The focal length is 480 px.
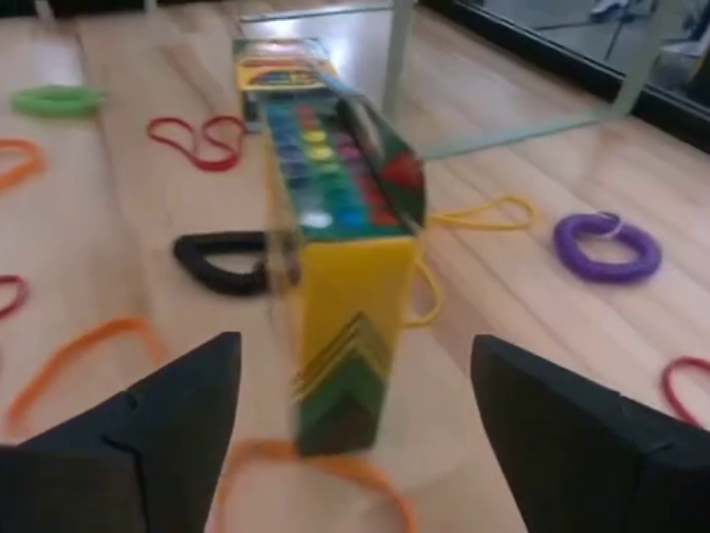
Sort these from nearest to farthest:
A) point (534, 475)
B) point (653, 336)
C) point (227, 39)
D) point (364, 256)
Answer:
point (534, 475)
point (364, 256)
point (653, 336)
point (227, 39)

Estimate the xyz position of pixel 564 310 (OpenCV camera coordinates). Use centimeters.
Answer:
(9.7, 2.0, 23.1)

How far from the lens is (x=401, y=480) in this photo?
164 mm

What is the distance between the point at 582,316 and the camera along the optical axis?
22.9 centimetres

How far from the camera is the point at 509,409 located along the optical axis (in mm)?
91

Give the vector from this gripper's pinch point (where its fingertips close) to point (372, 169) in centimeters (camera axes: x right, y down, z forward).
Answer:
(0.2, -4.4, 1.4)

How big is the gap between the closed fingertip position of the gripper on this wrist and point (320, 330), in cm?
1.5

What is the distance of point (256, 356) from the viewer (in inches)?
7.68

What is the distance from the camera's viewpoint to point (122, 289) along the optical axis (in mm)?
215

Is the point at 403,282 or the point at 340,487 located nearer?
the point at 403,282

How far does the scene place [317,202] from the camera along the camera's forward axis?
0.366 ft

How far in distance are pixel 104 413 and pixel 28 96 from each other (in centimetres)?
37.0

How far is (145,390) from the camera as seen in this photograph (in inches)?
2.84

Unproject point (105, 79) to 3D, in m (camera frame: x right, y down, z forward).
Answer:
(-0.205, -0.154, 0.379)

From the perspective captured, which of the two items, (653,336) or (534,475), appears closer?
(534,475)

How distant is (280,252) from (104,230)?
15.0 centimetres

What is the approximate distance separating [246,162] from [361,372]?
0.678 feet

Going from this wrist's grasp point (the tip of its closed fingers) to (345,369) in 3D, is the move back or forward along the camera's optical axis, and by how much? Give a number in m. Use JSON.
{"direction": "forward", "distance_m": 0.023}

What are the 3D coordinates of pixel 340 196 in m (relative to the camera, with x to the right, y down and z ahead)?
(-0.004, -0.017, 0.114)

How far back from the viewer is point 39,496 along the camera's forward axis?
3.9 cm

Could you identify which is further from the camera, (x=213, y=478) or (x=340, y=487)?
(x=340, y=487)

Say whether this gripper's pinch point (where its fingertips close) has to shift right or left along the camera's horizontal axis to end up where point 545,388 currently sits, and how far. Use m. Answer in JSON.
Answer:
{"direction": "right", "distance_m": 0.028}

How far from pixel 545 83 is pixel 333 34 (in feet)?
0.70

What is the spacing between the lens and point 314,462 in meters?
0.17

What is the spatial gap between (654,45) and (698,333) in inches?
9.82

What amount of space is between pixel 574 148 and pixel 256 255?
24.6cm

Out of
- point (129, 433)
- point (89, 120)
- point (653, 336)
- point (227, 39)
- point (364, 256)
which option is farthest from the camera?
point (227, 39)
